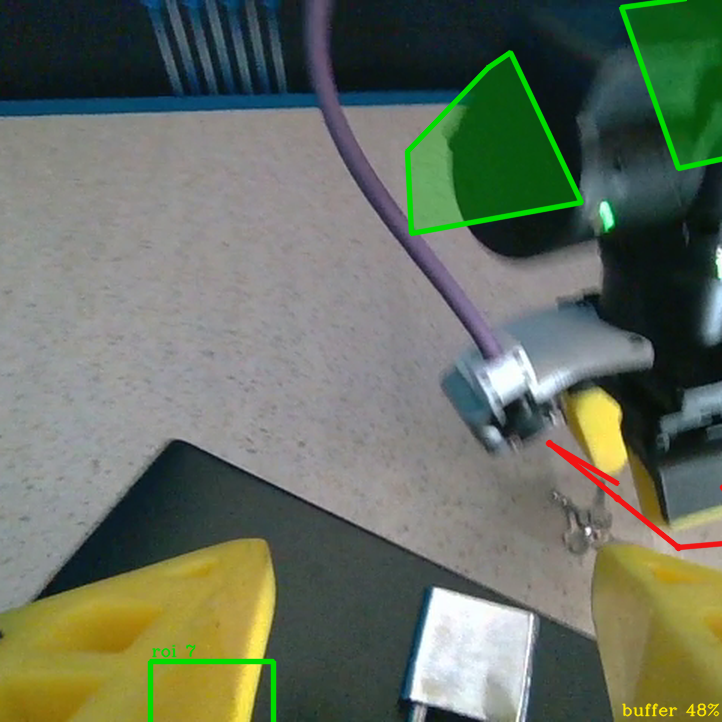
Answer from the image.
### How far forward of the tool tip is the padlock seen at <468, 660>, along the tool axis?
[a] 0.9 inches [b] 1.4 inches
a

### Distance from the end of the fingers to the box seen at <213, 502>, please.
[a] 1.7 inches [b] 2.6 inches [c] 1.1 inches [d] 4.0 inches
d

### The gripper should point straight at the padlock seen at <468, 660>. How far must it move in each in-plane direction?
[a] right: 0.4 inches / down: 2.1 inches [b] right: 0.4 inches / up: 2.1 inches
a

